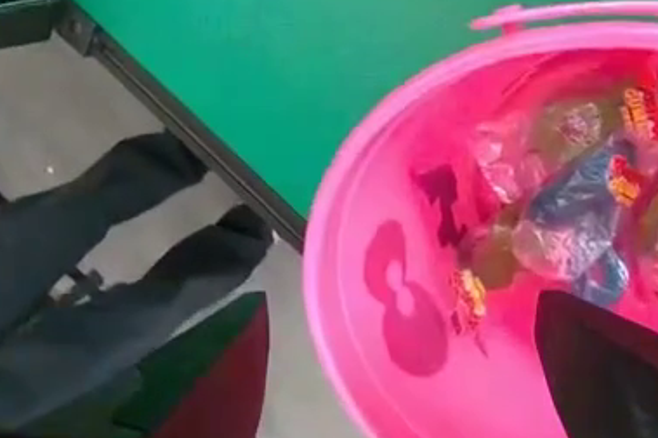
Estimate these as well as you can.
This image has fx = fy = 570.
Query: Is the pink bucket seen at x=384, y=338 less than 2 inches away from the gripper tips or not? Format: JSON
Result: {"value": false}
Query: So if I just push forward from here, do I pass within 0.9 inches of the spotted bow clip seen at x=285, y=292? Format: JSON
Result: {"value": null}
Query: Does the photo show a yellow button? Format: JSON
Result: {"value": false}
